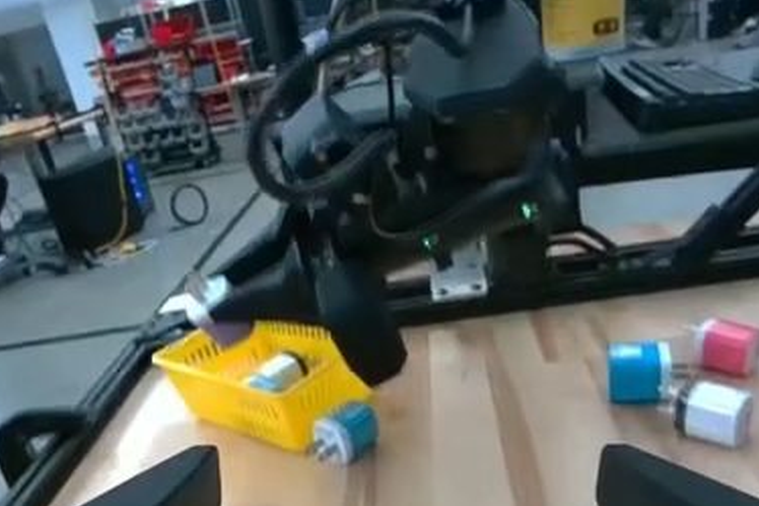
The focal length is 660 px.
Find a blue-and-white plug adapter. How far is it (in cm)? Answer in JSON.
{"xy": [343, 431], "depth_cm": 42.4}
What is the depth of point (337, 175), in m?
0.330
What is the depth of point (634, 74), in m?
0.913
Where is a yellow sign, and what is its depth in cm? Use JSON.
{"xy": [571, 15], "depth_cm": 85.5}
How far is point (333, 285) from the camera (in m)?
0.333
